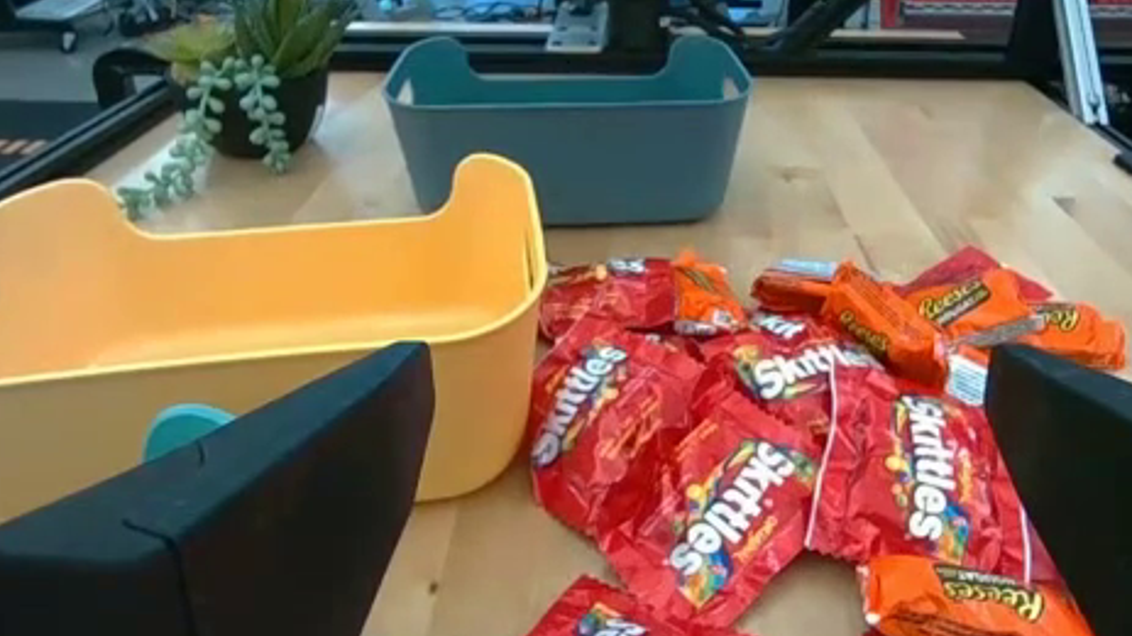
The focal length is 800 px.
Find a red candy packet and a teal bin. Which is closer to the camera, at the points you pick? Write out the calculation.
Red candy packet: pixel (707, 541), depth ~ 25.3 cm
Teal bin: pixel (622, 143), depth ~ 42.6 cm
Compare the depths: 25.3 < 42.6
Closer to the camera: red candy packet
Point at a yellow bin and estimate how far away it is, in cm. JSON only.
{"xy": [72, 321], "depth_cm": 32.2}
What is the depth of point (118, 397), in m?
0.215
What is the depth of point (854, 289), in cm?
34.9
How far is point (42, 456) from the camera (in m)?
0.222
